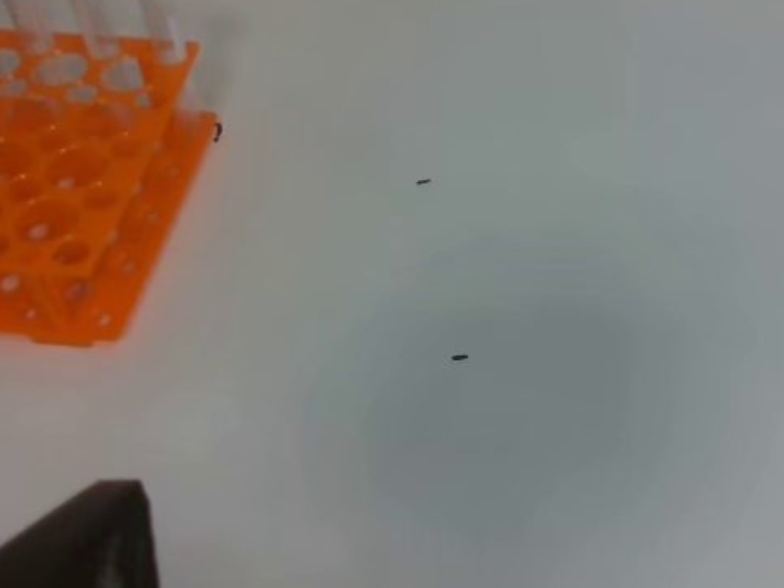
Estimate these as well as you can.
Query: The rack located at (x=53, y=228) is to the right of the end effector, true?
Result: no
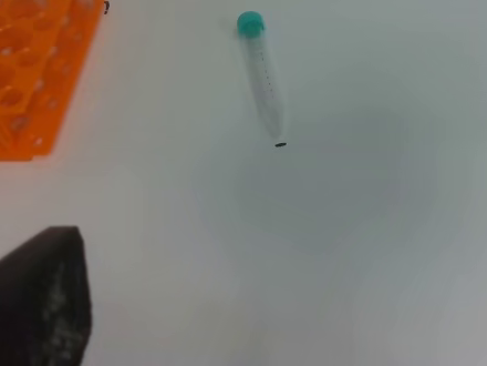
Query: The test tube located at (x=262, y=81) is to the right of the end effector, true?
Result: no
